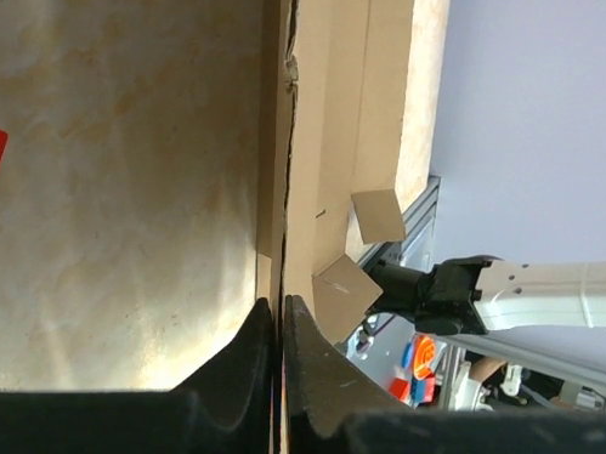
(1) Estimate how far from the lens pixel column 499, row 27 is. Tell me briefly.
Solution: About 30.6in.
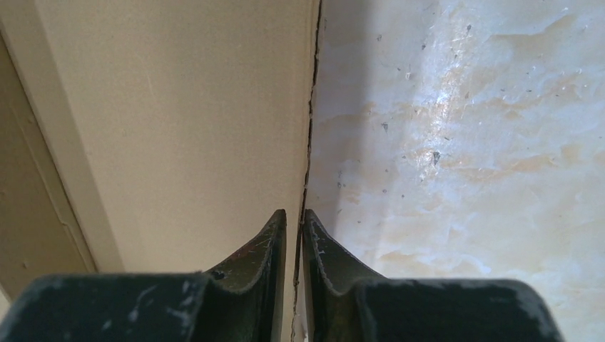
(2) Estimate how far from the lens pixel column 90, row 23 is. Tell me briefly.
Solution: About 6.1in.
